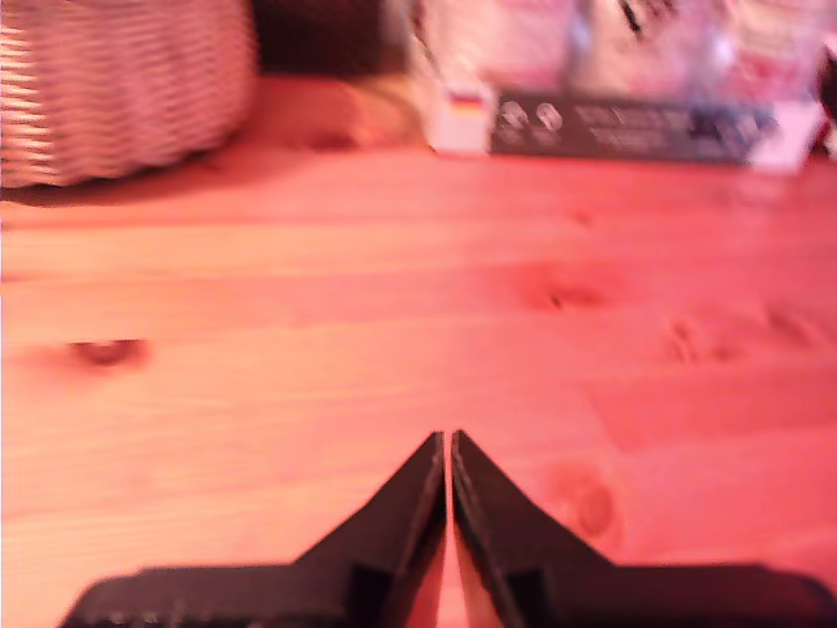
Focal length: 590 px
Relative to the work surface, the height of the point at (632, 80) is 0.065 metres.
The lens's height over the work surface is 0.209 metres.
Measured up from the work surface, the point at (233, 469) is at 0.000 metres.
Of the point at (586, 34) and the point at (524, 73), the point at (586, 34) is higher.
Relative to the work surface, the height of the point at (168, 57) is 0.073 metres.
